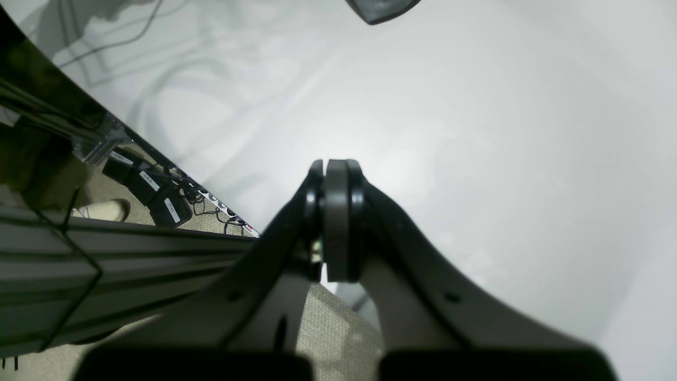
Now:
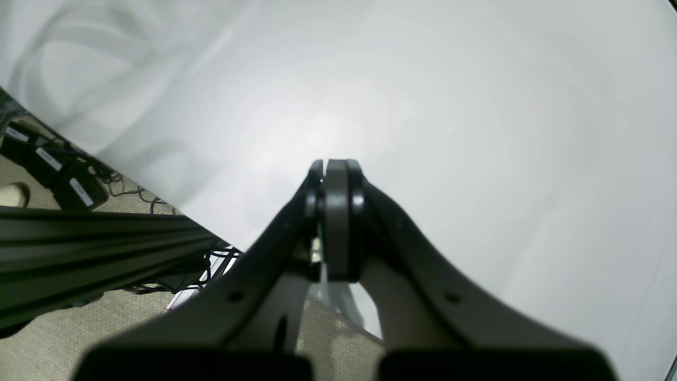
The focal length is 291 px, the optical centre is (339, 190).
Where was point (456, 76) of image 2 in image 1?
[534, 111]
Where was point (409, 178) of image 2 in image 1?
[482, 214]
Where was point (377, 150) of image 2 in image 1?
[448, 185]
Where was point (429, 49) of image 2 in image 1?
[504, 85]
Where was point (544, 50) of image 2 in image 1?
[637, 80]
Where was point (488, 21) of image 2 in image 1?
[570, 55]
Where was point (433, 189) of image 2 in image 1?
[510, 227]
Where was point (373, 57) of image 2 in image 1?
[445, 95]
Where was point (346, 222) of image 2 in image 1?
on the gripper
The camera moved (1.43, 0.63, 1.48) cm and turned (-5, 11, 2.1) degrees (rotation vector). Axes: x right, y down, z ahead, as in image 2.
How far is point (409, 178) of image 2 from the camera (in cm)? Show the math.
Same point in image 1: (482, 214)
Lens distortion: small
Without the rotation = (482, 214) rotated by (5, -11, -2.1) degrees = (418, 184)
Parallax in x = 418 - 409 = 9 px, too small to triangulate
Estimated depth: about 30.5 cm
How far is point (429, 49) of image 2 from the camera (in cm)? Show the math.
Same point in image 1: (504, 85)
Lens distortion: small
Without the rotation = (504, 85) rotated by (5, -11, -2.1) degrees = (437, 61)
Parallax in y = 61 - 49 = 12 px
Pixels from centre = 61 - 190 = -129 px
Depth = (focal length * move down - pixels from centre * move ahead) / parallax = (291 * 0.63 - (-129) * 1.48) / 12 = (183.33 - (-190.92)) / 12 = 374.25 / 12 = 31.2 cm
